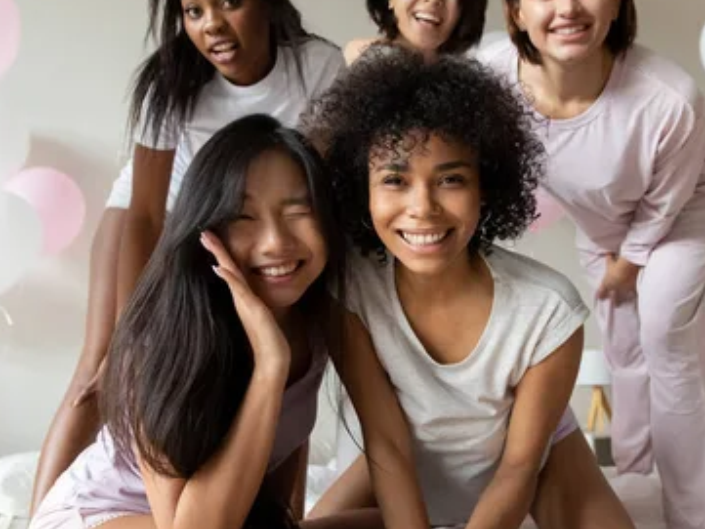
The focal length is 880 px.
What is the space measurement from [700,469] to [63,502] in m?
0.99

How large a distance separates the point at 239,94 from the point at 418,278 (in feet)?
1.85

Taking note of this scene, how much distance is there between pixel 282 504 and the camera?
1.08 meters

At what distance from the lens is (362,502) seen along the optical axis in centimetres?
128

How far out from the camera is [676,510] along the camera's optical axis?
4.63 feet

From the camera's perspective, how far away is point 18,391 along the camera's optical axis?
7.70ft

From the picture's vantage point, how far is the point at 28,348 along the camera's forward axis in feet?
7.78

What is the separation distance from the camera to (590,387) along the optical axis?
275 centimetres

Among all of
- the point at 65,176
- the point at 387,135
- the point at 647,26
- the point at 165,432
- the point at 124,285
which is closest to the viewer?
the point at 165,432

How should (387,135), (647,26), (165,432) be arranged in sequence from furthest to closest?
1. (647,26)
2. (387,135)
3. (165,432)

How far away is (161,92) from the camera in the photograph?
1525 mm

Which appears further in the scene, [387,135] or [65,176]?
[65,176]

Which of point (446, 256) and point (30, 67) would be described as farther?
point (30, 67)

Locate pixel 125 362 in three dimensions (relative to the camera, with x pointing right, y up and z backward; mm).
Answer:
(-241, -105, -961)

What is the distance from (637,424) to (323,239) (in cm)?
107

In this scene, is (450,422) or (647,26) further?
(647,26)

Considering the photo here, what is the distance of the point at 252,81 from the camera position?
1.51 meters

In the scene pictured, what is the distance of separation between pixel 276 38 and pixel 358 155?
0.49 meters

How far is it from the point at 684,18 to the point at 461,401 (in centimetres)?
248

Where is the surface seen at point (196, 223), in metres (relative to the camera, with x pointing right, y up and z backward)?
(-0.17, 0.05, -1.01)

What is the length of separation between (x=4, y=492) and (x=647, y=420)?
1.28m

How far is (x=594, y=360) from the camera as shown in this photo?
2391 mm

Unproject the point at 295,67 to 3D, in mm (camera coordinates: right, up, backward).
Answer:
(-94, 333, -1511)
